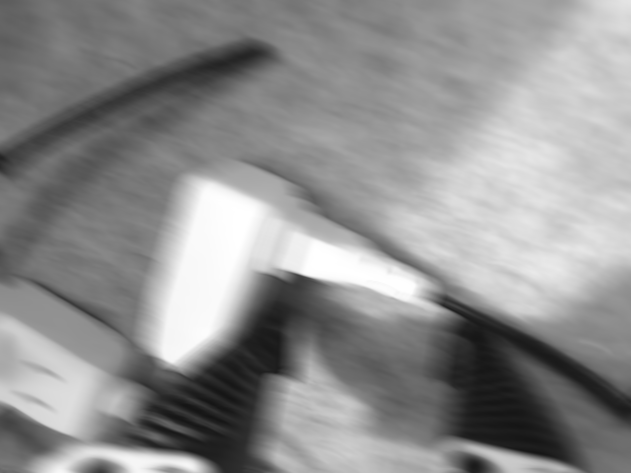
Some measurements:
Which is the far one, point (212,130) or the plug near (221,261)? Point (212,130)
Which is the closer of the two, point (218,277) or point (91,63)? Point (218,277)
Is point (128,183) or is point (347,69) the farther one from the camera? Point (128,183)
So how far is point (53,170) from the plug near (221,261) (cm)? 7.4 cm
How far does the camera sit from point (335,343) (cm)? 13.0 cm
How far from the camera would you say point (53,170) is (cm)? 13.5 cm
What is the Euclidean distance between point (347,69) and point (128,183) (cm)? 7.1 cm
